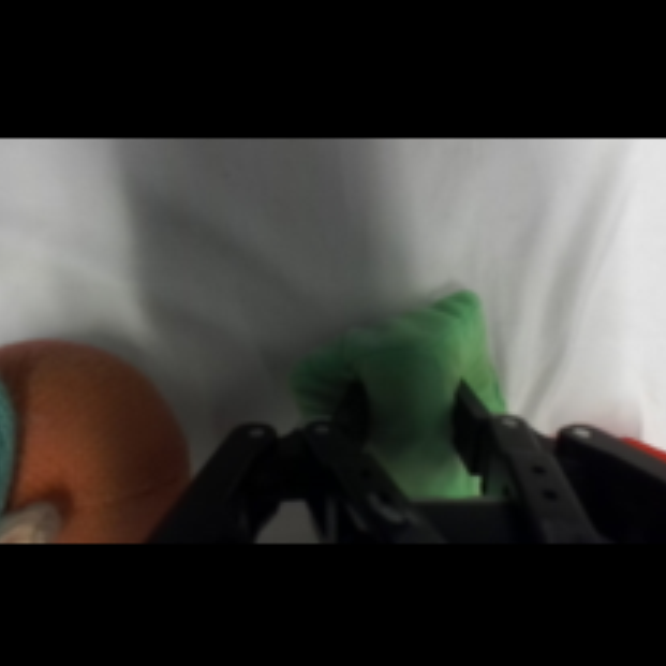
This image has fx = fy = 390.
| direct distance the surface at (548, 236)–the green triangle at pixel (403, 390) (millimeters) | 115 |
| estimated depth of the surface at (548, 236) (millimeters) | 189 |
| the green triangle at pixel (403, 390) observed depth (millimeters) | 141 |
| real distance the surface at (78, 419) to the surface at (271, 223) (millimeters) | 102 |
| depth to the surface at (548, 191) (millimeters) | 187 |
